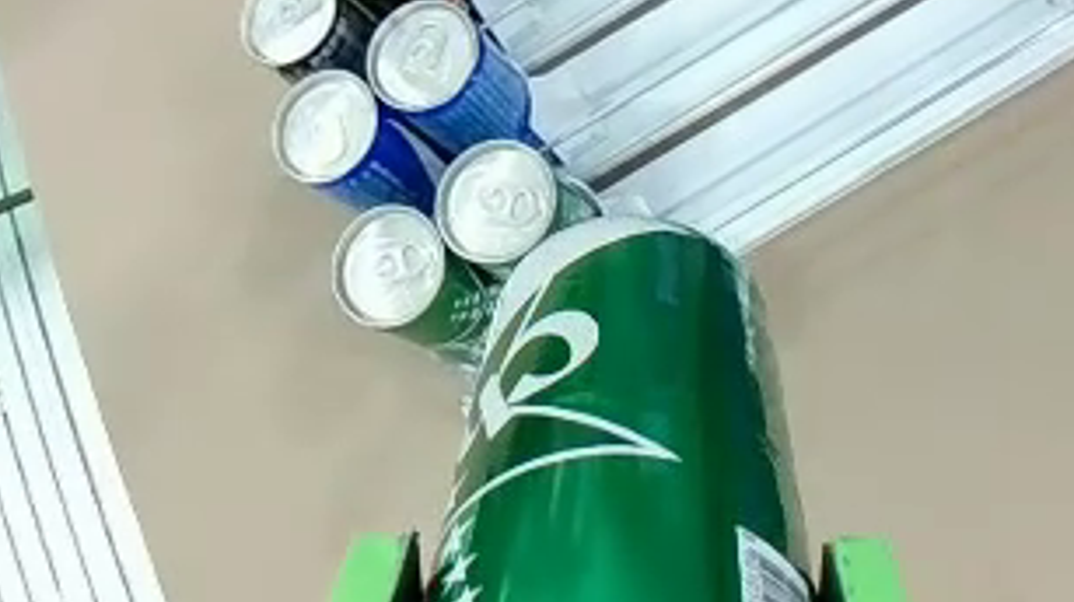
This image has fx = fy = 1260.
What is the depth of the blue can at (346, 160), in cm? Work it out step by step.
Physical span ≈ 4.5 cm
Opposite edges: (315, 188), (393, 118)
Span in the image = √((393 - 315)² + (188 - 118)²) = 105 px
Depth = focal length × physical span / span in the image = 1260 × 4.5 / 105 = 54.0 cm
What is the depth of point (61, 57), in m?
0.780
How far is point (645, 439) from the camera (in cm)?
14.3
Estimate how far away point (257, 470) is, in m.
0.672
